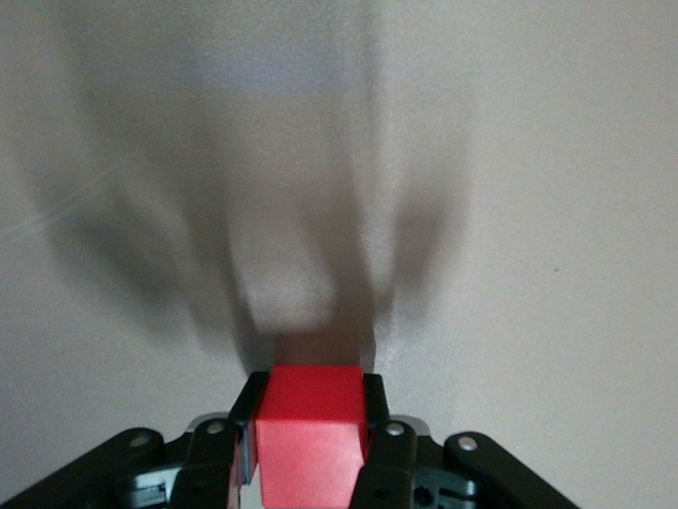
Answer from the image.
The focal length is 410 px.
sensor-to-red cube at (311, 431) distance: 125 millimetres
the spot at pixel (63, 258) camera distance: 139 millimetres
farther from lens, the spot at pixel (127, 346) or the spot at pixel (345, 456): the spot at pixel (127, 346)
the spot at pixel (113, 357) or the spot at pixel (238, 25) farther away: the spot at pixel (113, 357)
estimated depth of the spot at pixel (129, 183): 132 millimetres
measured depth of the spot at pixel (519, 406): 176 millimetres
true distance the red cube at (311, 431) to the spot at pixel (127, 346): 81 millimetres
